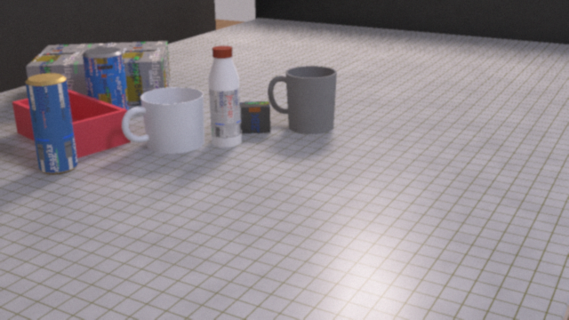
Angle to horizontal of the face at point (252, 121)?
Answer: 90 deg.
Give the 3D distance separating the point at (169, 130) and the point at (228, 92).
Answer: 103mm.
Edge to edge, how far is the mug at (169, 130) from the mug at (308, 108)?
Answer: 127mm.
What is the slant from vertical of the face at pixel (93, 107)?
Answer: 0 deg.
